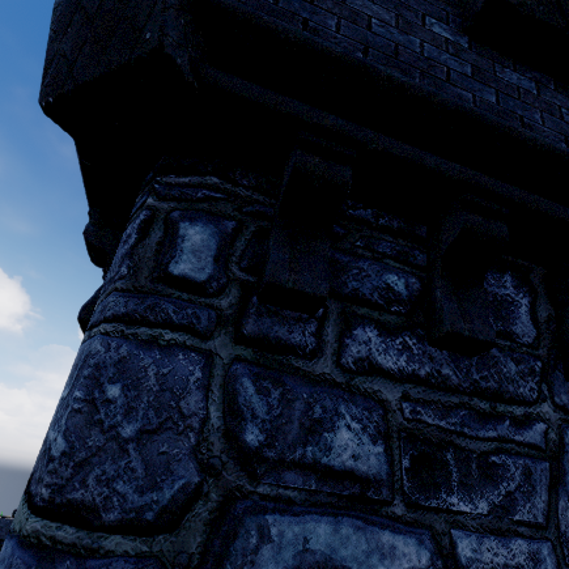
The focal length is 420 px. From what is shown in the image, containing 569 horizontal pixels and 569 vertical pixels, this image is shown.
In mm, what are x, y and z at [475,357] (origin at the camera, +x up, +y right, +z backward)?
(-439, 1129, -2359)

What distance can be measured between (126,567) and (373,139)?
2.24m

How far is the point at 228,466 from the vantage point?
5.77 feet

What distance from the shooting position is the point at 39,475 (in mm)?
1761

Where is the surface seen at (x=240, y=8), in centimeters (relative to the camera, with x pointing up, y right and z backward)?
(137, -21, -221)

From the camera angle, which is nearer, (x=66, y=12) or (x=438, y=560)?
(x=438, y=560)

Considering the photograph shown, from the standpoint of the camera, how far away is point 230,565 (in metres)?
1.60

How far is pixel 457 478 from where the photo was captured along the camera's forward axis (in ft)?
6.57

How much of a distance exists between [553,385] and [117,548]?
248 cm

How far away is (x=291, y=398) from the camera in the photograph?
1960 mm

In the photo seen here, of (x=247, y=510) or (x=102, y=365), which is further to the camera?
(x=102, y=365)

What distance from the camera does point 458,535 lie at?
6.15 ft

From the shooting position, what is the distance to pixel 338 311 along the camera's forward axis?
2.24 meters

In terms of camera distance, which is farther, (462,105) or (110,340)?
(462,105)

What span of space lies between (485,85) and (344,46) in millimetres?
1012

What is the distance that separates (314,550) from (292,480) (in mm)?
290

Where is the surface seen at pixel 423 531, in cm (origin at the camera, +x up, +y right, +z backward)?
(-116, 65, -184)

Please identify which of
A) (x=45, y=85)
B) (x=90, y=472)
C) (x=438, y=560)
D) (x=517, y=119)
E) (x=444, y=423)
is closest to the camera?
(x=90, y=472)

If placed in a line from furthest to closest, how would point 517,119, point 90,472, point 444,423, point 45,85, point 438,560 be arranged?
point 517,119 > point 45,85 > point 444,423 > point 438,560 > point 90,472

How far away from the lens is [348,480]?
1.86m

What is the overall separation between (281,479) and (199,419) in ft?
1.46

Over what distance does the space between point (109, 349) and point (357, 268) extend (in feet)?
4.44

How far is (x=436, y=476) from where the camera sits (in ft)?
6.48
